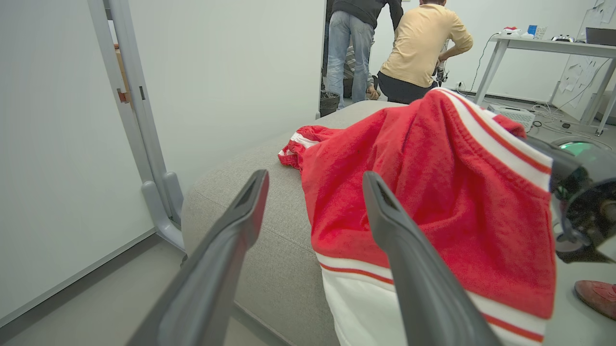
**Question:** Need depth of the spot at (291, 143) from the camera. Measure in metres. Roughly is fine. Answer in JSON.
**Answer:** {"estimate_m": 0.48}

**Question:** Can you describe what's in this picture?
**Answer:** A gripper's two dark fingers point at a red and white garment draped over a grey rounded surface, with two people and a white table in the background of a white-walled room.

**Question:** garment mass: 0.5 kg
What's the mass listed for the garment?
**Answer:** 0.5 kg

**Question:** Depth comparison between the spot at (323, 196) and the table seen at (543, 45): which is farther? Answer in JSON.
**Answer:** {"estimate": "table seen at (543, 45)"}

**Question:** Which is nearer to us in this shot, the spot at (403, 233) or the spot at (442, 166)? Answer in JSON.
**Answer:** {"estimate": "spot at (403, 233)"}

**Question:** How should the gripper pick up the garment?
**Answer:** Pinch a raised fold of the fabric gently and lift slowly so it doesn't snag.

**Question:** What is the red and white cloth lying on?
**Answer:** A grey rounded surface

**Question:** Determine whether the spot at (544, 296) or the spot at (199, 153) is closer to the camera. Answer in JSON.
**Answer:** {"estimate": "spot at (544, 296)"}

